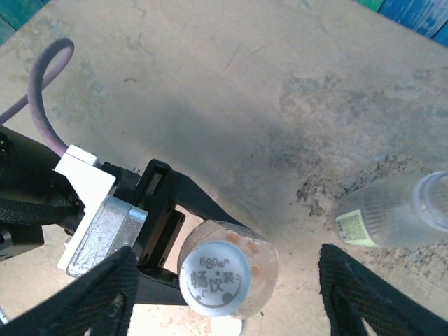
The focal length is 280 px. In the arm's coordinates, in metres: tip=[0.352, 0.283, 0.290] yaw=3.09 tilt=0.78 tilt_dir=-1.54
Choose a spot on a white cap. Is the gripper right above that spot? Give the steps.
White cap: pixel (215, 279)
Spot straight below the gripper: (231, 258)
Offset right in the picture ≈ -0.007 m
Offset up in the picture ≈ -0.008 m
Picture right, in the arm's axes = (cos(yaw), sin(yaw)) = (cos(3.09), sin(3.09)) = (-0.999, 0.052)
Picture up, in the arm's axes = (-sin(yaw), cos(yaw)) = (-0.052, -0.999)
Move = offset right × picture right + offset up × picture up = -0.007 × (-0.999, 0.052) + (-0.008) × (-0.052, -0.999) = (0.007, 0.008) m
New position = tip + move = (0.352, 0.283) + (0.007, 0.008) = (0.359, 0.291) m
Length of the move = √(0.007² + 0.008²) = 0.011 m
Lined up (within 0.02 m)? 0.011 < 0.02, so yes
